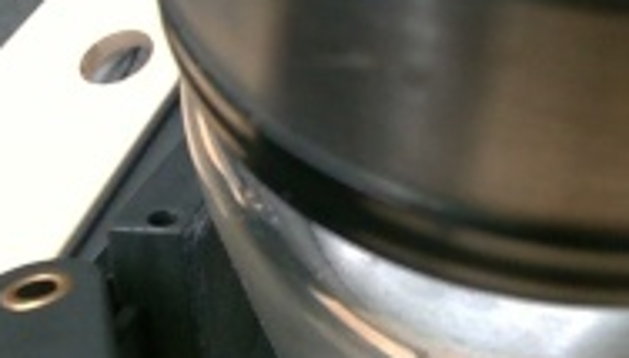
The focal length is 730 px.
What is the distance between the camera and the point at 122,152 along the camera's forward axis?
43.6 cm

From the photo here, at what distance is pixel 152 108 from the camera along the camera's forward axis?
45.1cm

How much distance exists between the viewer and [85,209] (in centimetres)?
41.9

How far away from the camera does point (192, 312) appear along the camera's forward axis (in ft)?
0.263

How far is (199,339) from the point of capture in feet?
0.266

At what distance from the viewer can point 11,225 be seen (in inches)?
16.64
